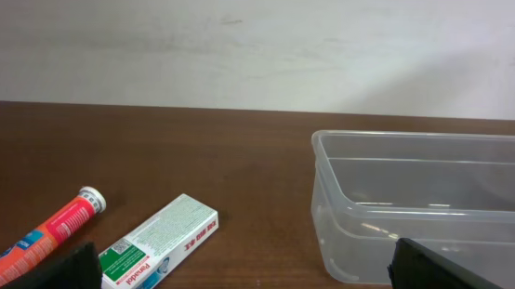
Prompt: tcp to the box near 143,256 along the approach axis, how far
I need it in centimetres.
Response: It's 12.8 centimetres.

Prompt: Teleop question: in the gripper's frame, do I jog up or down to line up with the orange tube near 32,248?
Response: You'd move down.

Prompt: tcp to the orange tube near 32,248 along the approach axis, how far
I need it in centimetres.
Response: It's 13.6 centimetres.

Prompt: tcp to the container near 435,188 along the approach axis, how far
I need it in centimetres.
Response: It's 23.6 centimetres.

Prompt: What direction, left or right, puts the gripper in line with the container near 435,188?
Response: Looks like right.

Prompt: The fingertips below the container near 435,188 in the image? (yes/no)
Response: Yes.

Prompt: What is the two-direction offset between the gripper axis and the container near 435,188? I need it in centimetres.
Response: Shift 22.6 centimetres right and 12.9 centimetres down.

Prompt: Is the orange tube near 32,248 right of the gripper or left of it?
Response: Confirmed: left.

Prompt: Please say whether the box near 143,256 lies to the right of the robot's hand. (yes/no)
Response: no

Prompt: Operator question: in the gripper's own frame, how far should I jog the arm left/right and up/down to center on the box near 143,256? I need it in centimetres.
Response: Go 9.4 centimetres left and 13.1 centimetres down.

